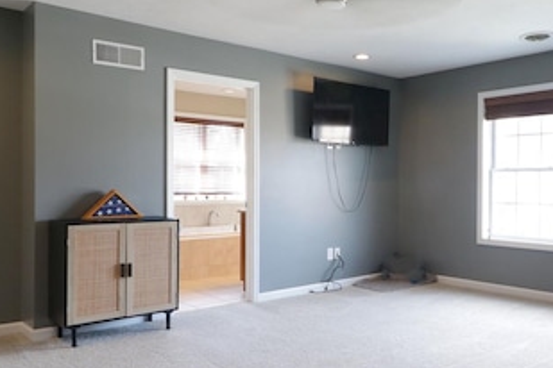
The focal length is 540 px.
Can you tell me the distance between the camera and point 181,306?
531cm

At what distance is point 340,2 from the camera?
10.2 feet

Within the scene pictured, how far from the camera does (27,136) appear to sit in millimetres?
4441

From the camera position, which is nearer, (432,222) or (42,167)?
(42,167)

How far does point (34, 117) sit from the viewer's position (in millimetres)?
4331

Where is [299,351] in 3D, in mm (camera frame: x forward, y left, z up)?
(3701, -175, -1150)

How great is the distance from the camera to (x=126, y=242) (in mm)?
4279

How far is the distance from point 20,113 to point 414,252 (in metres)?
4.14

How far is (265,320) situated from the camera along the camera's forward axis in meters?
4.58

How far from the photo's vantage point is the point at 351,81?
6062 mm

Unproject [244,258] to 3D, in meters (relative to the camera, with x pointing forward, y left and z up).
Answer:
(5.82, 0.30, -0.79)

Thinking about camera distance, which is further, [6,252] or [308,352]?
[6,252]

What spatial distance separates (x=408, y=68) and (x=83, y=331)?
13.4 ft

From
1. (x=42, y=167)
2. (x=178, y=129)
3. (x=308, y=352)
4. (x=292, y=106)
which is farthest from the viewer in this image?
(x=178, y=129)

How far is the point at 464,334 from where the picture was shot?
12.6 feet

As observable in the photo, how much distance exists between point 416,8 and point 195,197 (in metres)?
4.56

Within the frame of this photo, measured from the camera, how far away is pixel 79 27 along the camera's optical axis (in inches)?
177

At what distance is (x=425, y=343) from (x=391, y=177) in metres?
3.00

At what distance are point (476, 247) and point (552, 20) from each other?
252cm

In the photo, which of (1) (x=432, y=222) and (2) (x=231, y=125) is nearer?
(1) (x=432, y=222)

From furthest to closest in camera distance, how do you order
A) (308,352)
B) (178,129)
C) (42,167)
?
(178,129) > (42,167) > (308,352)

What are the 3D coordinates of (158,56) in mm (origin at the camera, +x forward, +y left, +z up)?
(4868, 944, 1070)

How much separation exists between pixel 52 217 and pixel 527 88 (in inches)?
171
